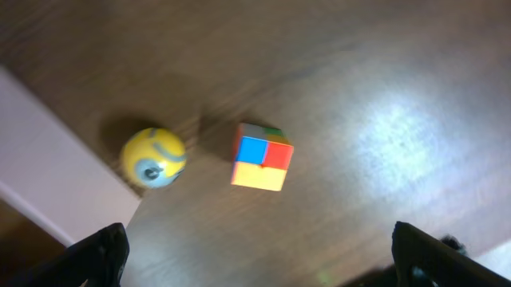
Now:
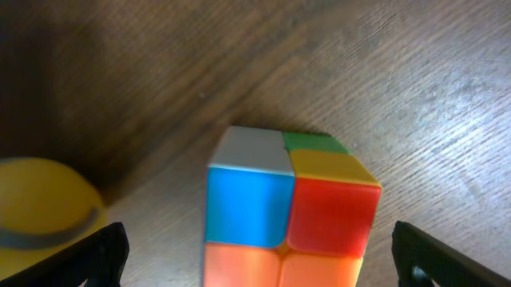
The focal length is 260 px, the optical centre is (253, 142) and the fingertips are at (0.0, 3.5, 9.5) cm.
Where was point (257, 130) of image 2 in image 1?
[252, 125]
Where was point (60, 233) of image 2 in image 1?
[177, 157]
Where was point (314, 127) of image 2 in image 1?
[274, 125]
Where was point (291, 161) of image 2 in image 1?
[266, 137]
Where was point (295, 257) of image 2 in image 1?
[266, 167]
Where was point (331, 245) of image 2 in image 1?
[277, 164]
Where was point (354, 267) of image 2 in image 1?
[283, 172]
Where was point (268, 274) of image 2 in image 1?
[257, 173]
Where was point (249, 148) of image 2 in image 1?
[252, 132]
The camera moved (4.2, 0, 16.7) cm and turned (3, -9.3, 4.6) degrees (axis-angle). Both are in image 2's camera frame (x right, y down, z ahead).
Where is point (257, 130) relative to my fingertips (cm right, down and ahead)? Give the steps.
Same point in image 1: (252, 125)
Lens distortion: small
With the camera's turn undone = (252, 125) rotated by (-3, 9.3, -4.6) degrees = (294, 137)
Parallax in x = 294 − 257 = 37 px
Pixels from centre = 294 − 253 = 41 px
Depth = (focal length × move right − pixels from centre × move ahead) / parallax = (260 × 4.2 − 41 × 16.7) / 37 = (1092 − 684.7) / 37 = 407.3 / 37 = 11.0 cm
Right of the camera = (x − centre x) × depth / focal length = (257 − 253) × 11.0 / 260 = 0.2 cm
Down from the camera = (y − centre y) × depth / focal length = (130 − 142) × 11.0 / 260 = -0.5 cm
From the fingertips = (right, down, depth) − fingertips = (0.2, -0.5, 11.0) − (0.0, 3.5, 9.5) = (0.2, -4.0, 1.5) cm
Would the fingertips close on that exact spot? no
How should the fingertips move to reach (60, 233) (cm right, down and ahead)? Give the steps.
Same point in image 1: (177, 157)
Lens distortion: small
With the camera's turn undone = (177, 157) rotated by (-3, 9.3, -4.6) degrees = (223, 174)
Parallax in x = 223 − 60 = 163 px
Pixels from centre = 223 − 253 = -30 px
Depth = (focal length × move right − pixels from centre × move ahead) / parallax = (260 × 4.2 − (-30) × 16.7) / 163 = (1092 − (-501)) / 163 = 1593 / 163 = 9.8 cm
Right of the camera = (x − centre x) × depth / focal length = (60 − 253) × 9.8 / 260 = -7.3 cm
Down from the camera = (y − centre y) × depth / focal length = (233 − 142) × 9.8 / 260 = 3.4 cm
From the fingertips = (right, down, depth) − fingertips = (-7.3, 3.4, 9.8) − (0.0, 3.5, 9.5) = (-7.3, -0.1, 0.3) cm
Would the fingertips close on that exact spot? no
